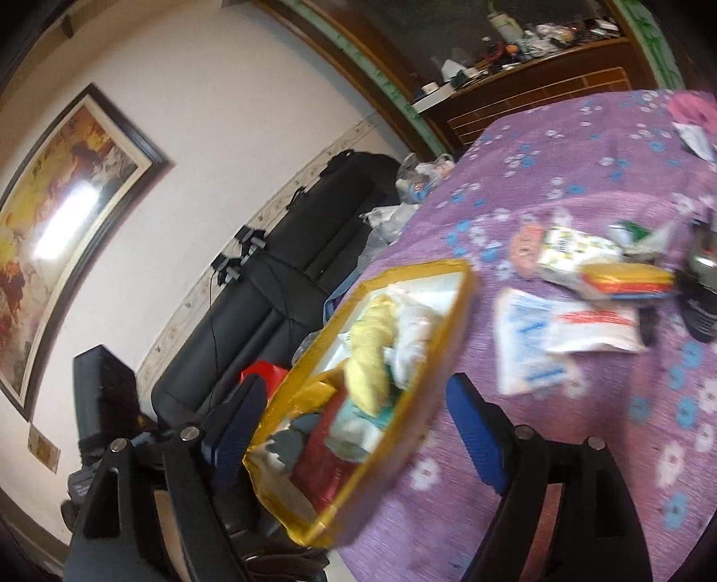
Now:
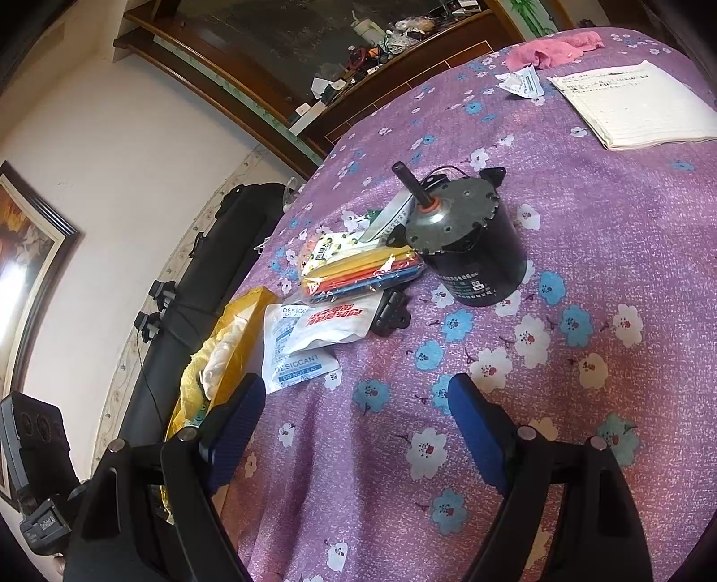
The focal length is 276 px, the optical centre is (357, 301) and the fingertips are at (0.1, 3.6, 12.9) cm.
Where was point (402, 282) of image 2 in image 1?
[655, 303]
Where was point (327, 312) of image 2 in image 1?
[592, 314]
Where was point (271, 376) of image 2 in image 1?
[518, 373]
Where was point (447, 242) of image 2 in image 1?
out of view
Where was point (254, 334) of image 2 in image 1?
[458, 314]
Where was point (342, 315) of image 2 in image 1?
[613, 322]
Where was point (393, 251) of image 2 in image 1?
[663, 273]
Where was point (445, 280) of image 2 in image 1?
[699, 313]
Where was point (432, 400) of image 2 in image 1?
[677, 416]
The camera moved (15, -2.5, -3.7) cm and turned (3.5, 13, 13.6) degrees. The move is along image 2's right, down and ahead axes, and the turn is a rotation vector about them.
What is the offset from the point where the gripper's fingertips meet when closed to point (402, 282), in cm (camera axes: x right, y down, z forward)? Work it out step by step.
Match in image 1: (655, 303)
Lens distortion: too large to triangulate
Estimated depth ≈ 19.2 cm
Right of the camera = (x - centre x) × depth / focal length = (402 - 357) × 19.2 / 276 = 3.1 cm
Down from the camera = (y - centre y) × depth / focal length = (282 - 301) × 19.2 / 276 = -1.3 cm
Offset = (right, down, depth) - fingertips = (3.1, -1.3, 19.2) - (0.1, 3.6, 12.9) = (3.0, -4.9, 6.3) cm
Between the fingers? no
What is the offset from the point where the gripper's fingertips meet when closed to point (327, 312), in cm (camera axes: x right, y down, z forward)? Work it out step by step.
Match in image 1: (592, 314)
Lens distortion: too large to triangulate
Estimated depth ≈ 20.8 cm
Right of the camera = (x - centre x) × depth / focal length = (327 - 357) × 20.8 / 276 = -2.3 cm
Down from the camera = (y - centre y) × depth / focal length = (312 - 301) × 20.8 / 276 = 0.8 cm
Offset = (right, down, depth) - fingertips = (-2.3, 0.8, 20.8) - (0.1, 3.6, 12.9) = (-2.4, -2.8, 7.9) cm
Between the fingers? no
